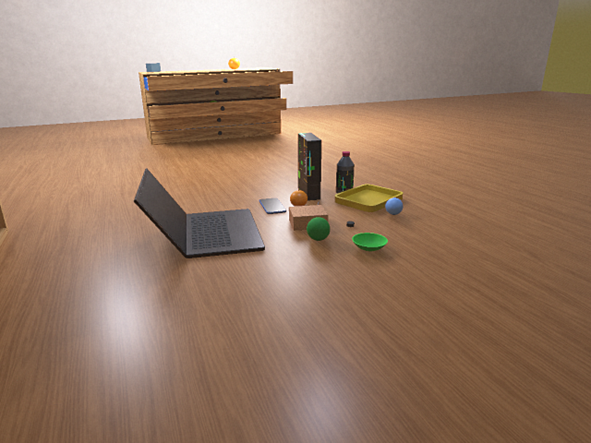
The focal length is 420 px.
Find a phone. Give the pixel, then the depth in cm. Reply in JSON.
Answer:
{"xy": [272, 206], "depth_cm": 150.4}

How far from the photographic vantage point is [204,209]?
59.23 inches

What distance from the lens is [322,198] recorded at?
160.4 centimetres

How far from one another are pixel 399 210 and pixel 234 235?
0.556 m

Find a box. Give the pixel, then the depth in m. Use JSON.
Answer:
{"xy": [305, 215], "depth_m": 1.311}

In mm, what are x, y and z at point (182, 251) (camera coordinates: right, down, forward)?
(-306, 80, 1124)

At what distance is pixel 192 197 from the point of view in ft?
5.322

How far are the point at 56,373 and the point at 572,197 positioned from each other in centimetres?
171.3

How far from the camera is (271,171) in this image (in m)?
1.985

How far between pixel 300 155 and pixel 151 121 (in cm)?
132.1

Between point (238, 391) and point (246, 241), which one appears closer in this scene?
point (238, 391)

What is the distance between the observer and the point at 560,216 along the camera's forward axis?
1.426 meters

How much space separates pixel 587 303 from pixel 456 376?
42.3 centimetres

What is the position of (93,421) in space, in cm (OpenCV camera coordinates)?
(-30.7, 30.4, 62.7)

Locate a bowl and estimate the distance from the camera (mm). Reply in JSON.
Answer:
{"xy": [369, 241], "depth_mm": 1228}

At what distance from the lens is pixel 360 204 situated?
4.858 feet

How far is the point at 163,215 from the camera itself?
1173 millimetres

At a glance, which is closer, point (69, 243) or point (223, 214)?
point (69, 243)

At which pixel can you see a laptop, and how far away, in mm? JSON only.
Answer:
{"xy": [198, 226], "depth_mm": 1316}

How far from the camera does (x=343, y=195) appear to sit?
62.93 inches

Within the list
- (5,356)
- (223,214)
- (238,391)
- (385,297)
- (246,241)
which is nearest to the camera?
(238,391)
